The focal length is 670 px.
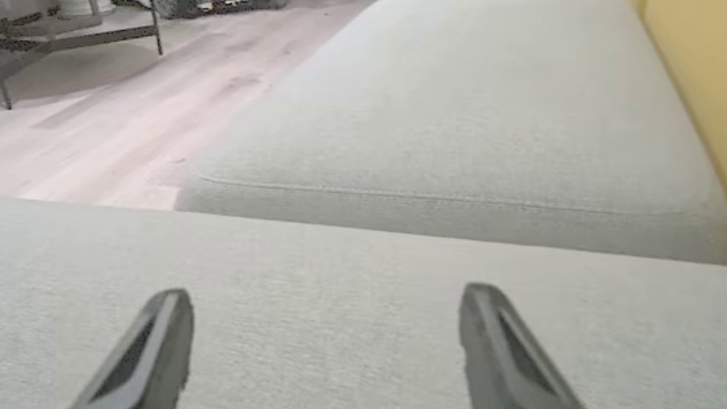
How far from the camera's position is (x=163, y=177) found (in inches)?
61.43

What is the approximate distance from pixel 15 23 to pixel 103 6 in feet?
1.58

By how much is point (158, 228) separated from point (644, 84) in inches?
25.45

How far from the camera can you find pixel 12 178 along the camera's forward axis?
1.57 meters

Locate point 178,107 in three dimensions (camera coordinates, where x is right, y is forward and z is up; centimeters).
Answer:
(-57.4, 204.9, 30.1)

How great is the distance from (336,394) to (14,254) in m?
0.29

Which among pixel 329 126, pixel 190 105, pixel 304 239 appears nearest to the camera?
pixel 304 239

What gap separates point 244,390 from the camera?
1.061ft

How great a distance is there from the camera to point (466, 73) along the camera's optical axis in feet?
2.87

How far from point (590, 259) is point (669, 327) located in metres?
0.10

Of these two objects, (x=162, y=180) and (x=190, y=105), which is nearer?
(x=162, y=180)

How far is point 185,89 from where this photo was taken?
2.21 meters

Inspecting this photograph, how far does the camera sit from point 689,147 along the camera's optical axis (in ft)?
2.33

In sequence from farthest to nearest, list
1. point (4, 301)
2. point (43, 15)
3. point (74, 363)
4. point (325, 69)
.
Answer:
point (43, 15)
point (325, 69)
point (4, 301)
point (74, 363)

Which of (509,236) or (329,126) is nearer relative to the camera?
(509,236)

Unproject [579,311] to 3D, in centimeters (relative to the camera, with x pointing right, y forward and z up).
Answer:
(12.3, 38.7, -6.2)

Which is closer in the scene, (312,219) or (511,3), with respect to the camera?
(312,219)

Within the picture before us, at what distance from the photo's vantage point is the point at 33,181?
5.102ft

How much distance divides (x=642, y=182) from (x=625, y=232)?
0.196 ft

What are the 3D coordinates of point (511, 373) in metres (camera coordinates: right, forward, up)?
(0.019, 0.086, -0.022)

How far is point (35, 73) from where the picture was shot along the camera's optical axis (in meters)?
2.50

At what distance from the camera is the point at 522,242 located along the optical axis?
617mm

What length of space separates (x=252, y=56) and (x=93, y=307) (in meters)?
2.29
